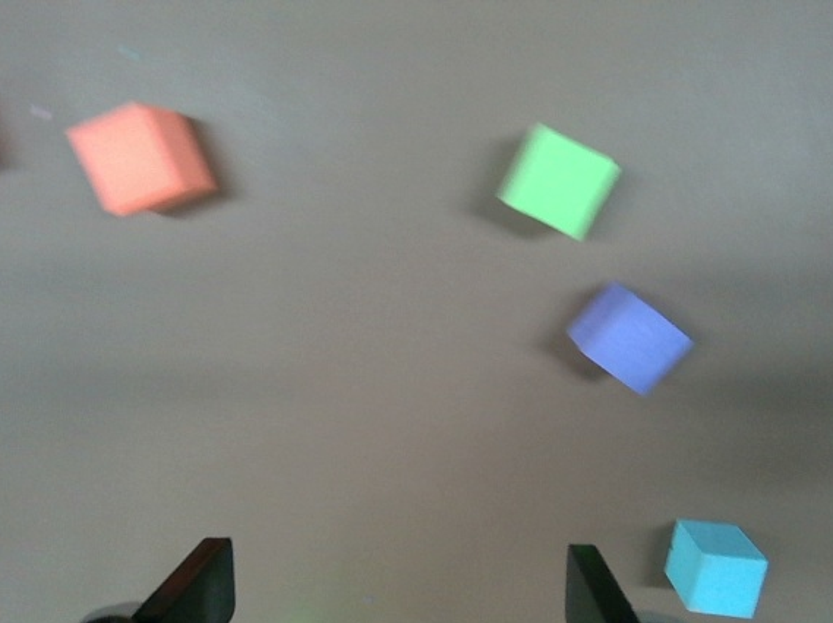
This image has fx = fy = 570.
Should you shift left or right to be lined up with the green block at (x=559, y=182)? Easy: right.
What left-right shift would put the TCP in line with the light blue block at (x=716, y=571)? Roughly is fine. It comes to 26 cm to the right.
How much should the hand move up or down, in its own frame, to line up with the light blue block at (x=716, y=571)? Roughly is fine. You'd move 15 cm down.
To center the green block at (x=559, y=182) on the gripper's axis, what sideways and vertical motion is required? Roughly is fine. To center the green block at (x=559, y=182) on the tool axis, the gripper moves 10 cm to the right and 17 cm up.
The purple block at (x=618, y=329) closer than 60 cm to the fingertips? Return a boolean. True
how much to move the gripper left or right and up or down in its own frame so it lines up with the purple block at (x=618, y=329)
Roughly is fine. Shift 15 cm to the right and 6 cm up.
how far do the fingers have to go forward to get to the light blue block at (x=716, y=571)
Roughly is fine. 32 cm ahead.
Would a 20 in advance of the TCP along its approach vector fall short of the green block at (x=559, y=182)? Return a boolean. False
